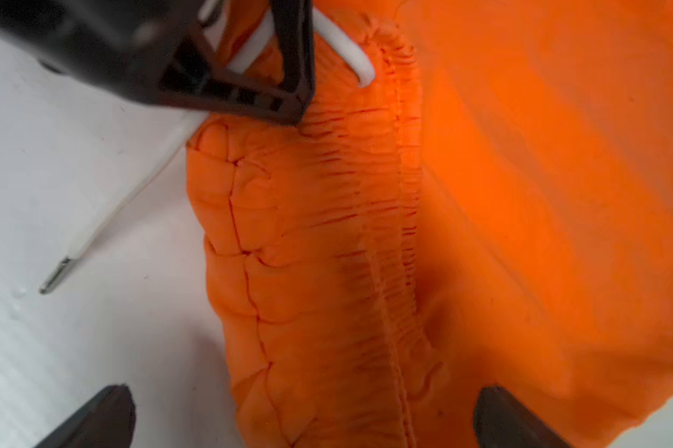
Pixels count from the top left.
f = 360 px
Should the gripper move to the right or to the left in order to pull away from the gathered elastic waistband @ x=370, y=226?
left

The white drawstring @ x=91, y=231: move left or right to align with the gripper?
right

